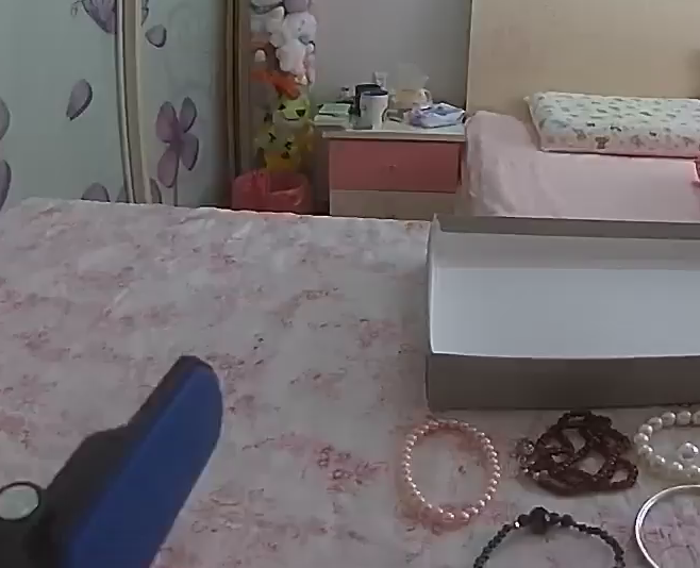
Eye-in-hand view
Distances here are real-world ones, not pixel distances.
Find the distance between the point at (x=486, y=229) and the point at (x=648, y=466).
around 26.2 centimeters
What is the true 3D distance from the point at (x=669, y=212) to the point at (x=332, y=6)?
around 145.5 centimeters
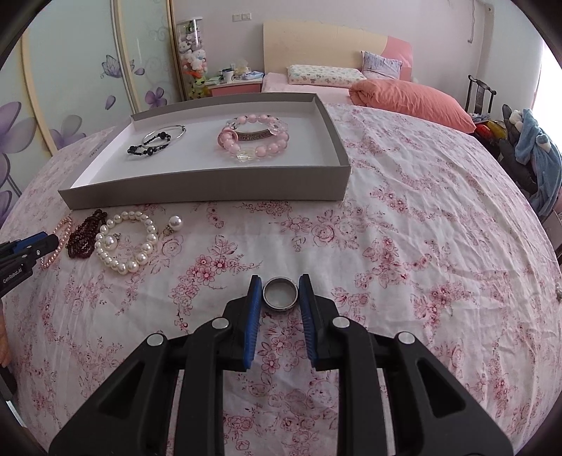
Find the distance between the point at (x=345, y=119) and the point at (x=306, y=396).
around 33.6 centimeters
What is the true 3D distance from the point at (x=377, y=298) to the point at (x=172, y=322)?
around 12.8 centimeters
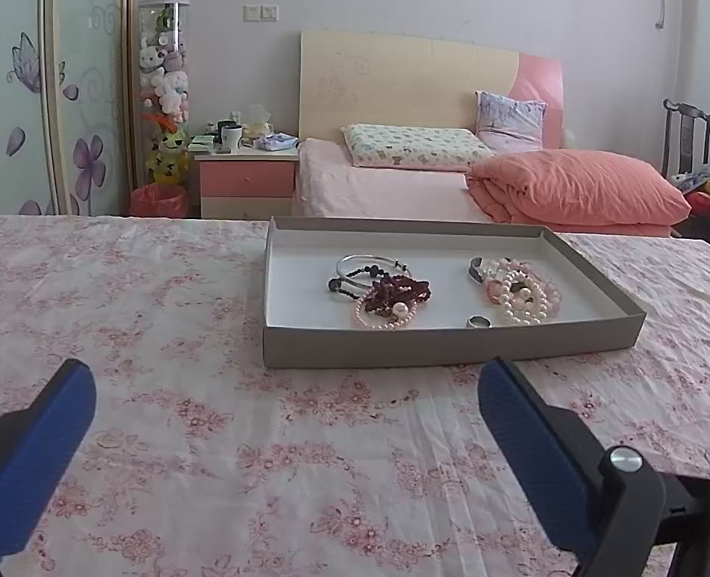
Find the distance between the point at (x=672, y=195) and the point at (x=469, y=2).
around 150.7 centimeters
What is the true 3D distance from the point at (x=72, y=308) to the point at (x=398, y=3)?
around 228.7 centimeters
